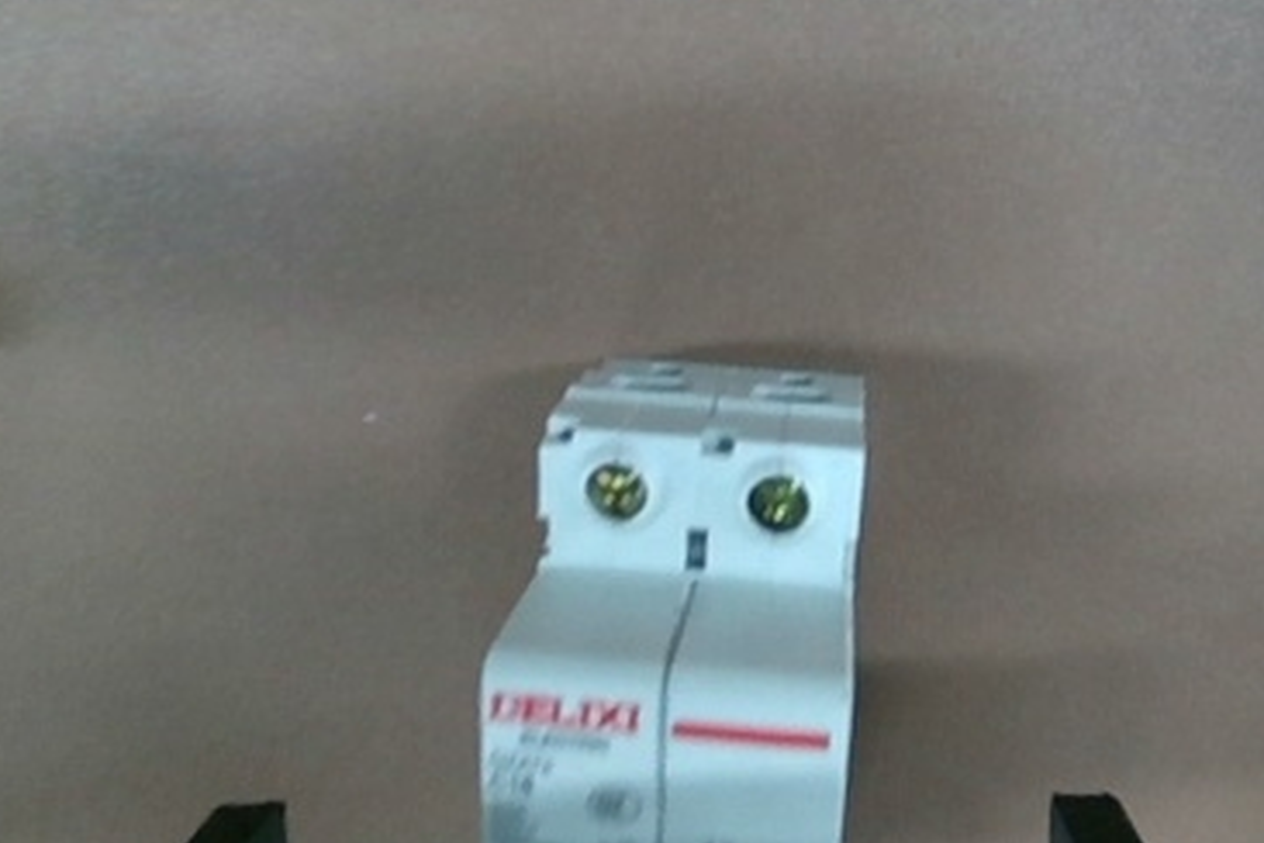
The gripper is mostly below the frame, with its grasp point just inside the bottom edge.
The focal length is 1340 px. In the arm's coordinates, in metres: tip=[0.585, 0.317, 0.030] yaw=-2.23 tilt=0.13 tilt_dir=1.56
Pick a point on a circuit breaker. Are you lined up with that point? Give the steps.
Circuit breaker: at (675, 820)
Going straight down, the gripper lands at: (669, 827)
Offset right in the picture ~ 0.005 m
Offset up in the picture ~ 0.019 m
Picture right, in the arm's axes = (cos(yaw), sin(yaw)) = (cos(-2.23), sin(-2.23)) = (-0.612, -0.790)
Picture up, in the arm's axes = (-sin(yaw), cos(yaw)) = (0.790, -0.612)
Move = offset right * picture right + offset up * picture up = 0.005 * (-0.612, -0.790) + 0.019 * (0.790, -0.612) = (0.012, -0.016) m
Goal = tip + move = (0.585, 0.317) + (0.012, -0.016) = (0.597, 0.301) m
Length of the move = sqrt(0.012**2 + (-0.016)**2) = 0.02000 m
Lined up (within 0.02 m)? 0.02000 >= 0.02, so no
